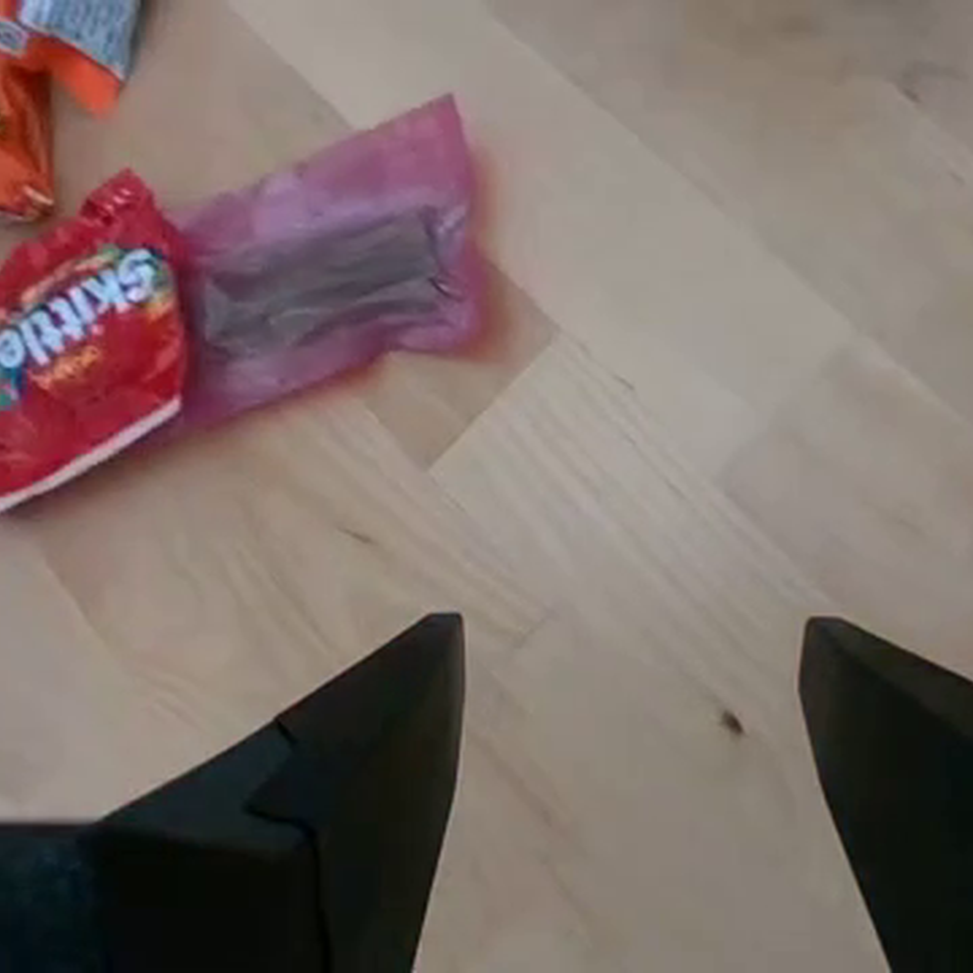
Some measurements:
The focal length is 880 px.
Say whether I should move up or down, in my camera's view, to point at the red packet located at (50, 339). up
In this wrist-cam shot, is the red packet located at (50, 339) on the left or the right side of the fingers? left
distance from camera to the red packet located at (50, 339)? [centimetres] 23.1
